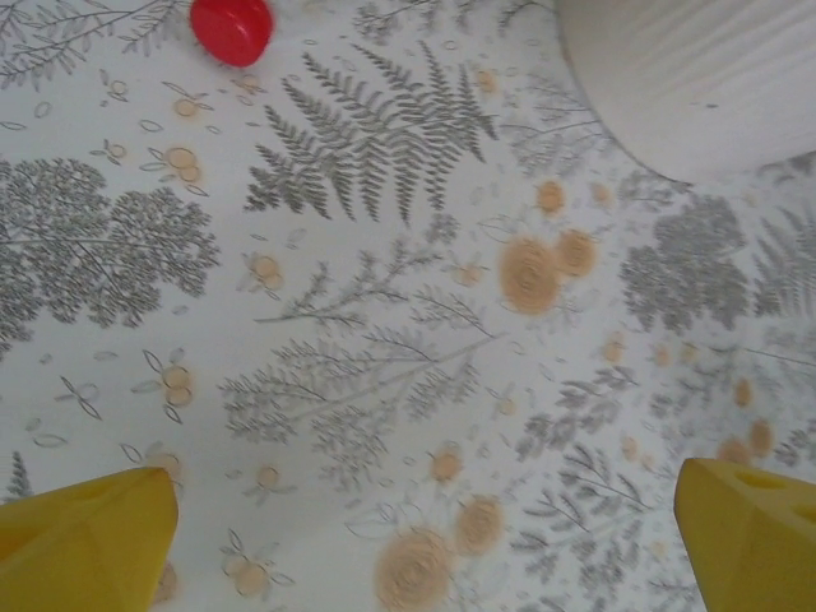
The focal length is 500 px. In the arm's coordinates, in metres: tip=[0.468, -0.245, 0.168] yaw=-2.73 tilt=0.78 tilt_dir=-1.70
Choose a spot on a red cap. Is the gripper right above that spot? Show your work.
Red cap: at (233, 28)
Going straight down, the gripper lands at: (274, 442)
Gap right in the image ~ -0.032 m
Gap up in the image ~ 0.167 m
Image right, in the arm's axes = (cos(yaw), sin(yaw)) = (cos(-2.73), sin(-2.73)) = (-0.916, -0.400)
Image up, in the arm's axes = (-sin(yaw), cos(yaw)) = (0.400, -0.916)
Move = gap right * image right + gap up * image up = -0.032 * (-0.916, -0.400) + 0.167 * (0.400, -0.916) = (0.096, -0.140) m
New position = tip + move = (0.468, -0.245) + (0.096, -0.140) = (0.564, -0.385) m
Distance to move = sqrt(0.096**2 + (-0.140)**2) = 0.170 m
Lined up (within 0.02 m)? 0.170 >= 0.02, so no
